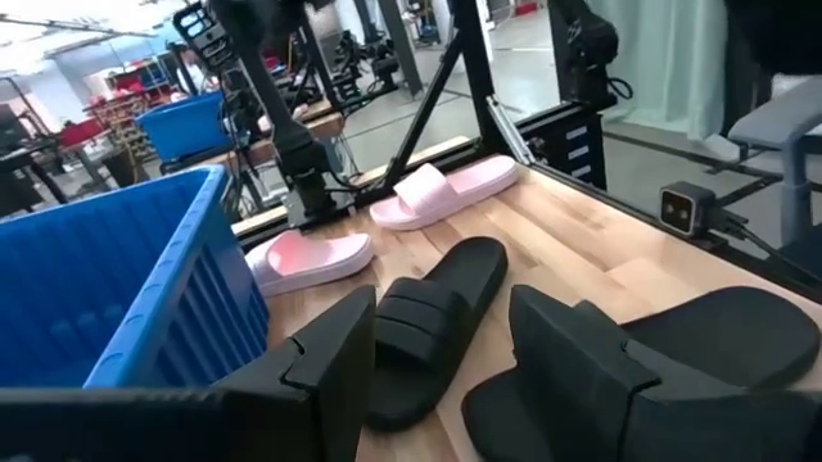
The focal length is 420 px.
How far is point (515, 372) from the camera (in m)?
0.339
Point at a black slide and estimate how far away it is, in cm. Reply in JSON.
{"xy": [432, 308], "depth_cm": 38.3}
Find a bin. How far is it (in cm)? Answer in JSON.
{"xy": [100, 308], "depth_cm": 54.4}
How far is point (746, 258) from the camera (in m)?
0.399
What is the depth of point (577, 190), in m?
0.616
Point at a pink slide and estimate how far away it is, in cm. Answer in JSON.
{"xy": [434, 194], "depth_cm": 64.7}
